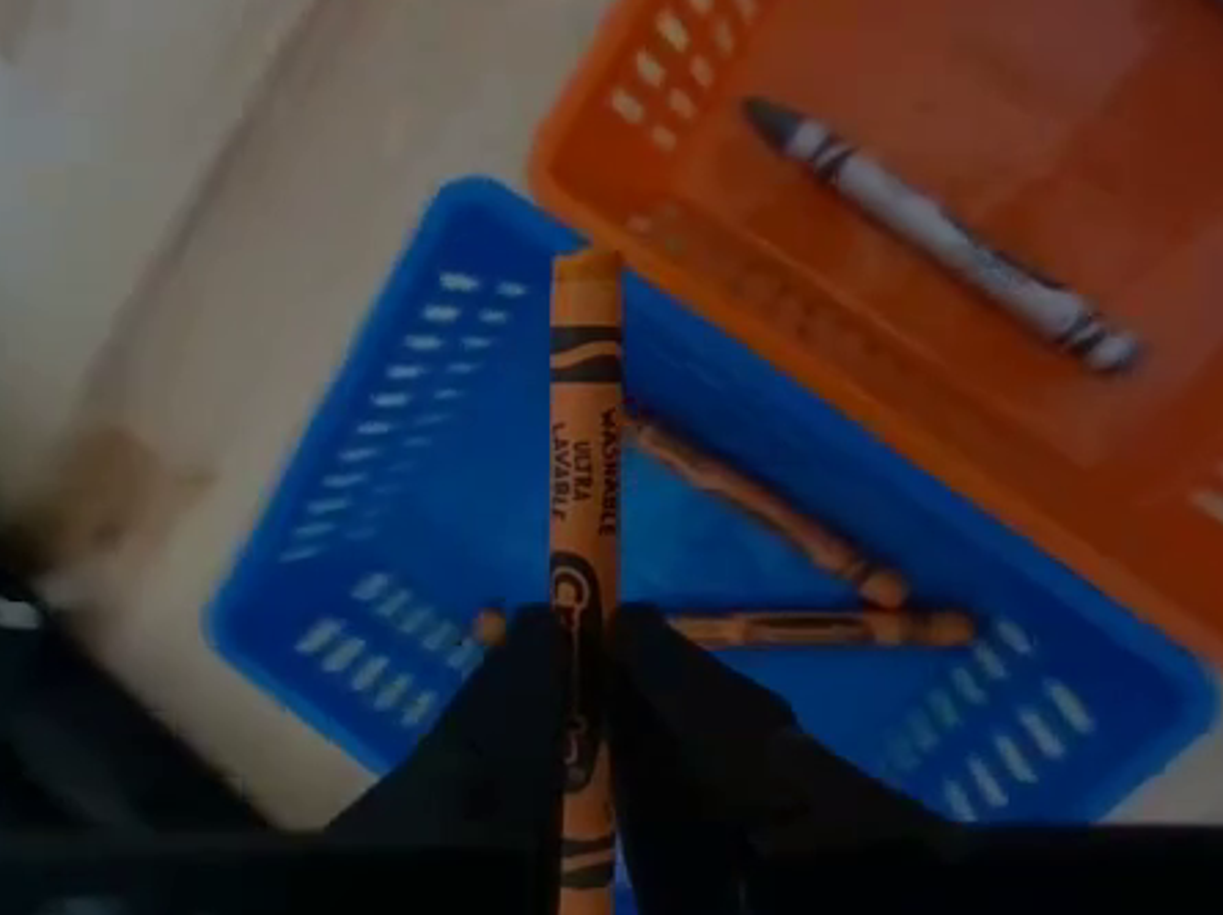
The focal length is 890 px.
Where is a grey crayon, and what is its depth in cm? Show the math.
Pixel: (946, 234)
Endpoints: (746, 104), (1131, 364)
Apparent size = √((1131 − 746)² + (364 − 104)²) = 465 px
Physical size ≈ 9.5 cm
Depth = focal length × physical size / apparent size = 890 × 9.5 / 465 = 18.2 cm
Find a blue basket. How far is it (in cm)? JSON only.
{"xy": [424, 509], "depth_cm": 23.8}
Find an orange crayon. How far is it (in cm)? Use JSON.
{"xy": [584, 482], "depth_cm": 10.2}
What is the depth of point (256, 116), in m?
0.222
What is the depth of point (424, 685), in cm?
22.4
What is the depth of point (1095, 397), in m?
0.188
